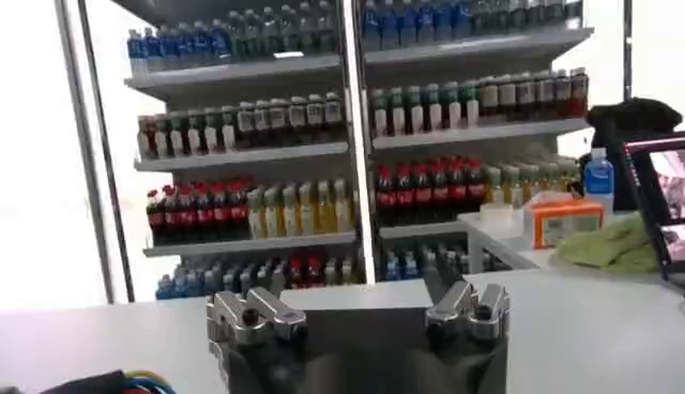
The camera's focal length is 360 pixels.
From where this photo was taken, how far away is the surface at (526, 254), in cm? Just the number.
78.2
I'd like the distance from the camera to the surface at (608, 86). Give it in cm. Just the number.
177.5
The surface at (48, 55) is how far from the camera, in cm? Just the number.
203.6
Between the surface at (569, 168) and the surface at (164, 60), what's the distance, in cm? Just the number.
171.5
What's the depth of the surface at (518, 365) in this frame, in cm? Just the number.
40.0
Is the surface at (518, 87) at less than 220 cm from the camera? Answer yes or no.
yes
